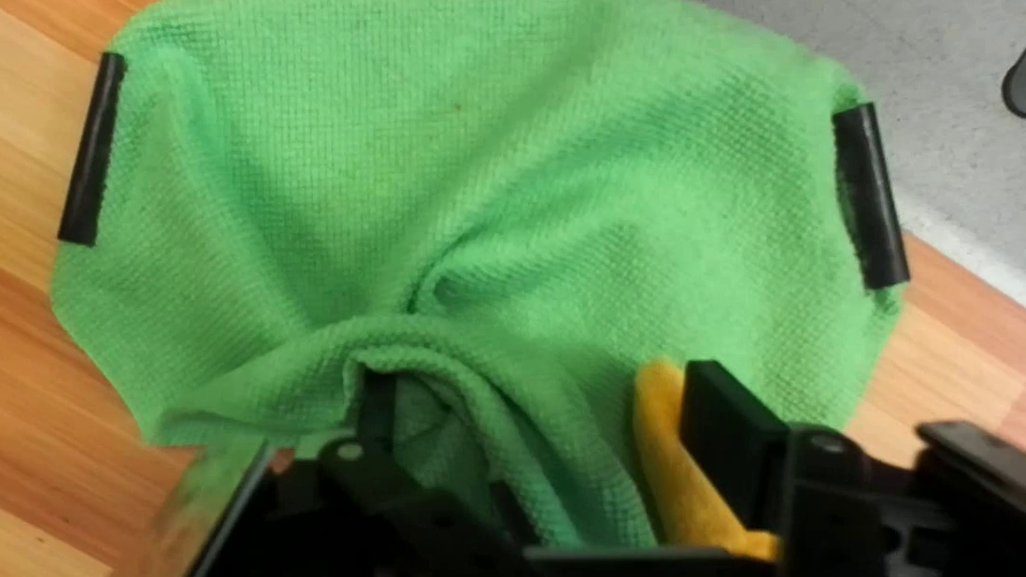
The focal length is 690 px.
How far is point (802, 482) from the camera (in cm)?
10.3
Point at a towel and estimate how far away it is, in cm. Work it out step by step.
Position in the image: (359, 172)
Edges: (53, 266), (905, 266)
Size in the image = 905 - 53 = 852 px
True size: about 21.4 cm
Distance from the camera = focal length * true size / size in the image = 690 * 21.4 / 852 = 17.3 cm
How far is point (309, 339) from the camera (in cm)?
16.2
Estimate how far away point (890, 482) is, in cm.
11.8
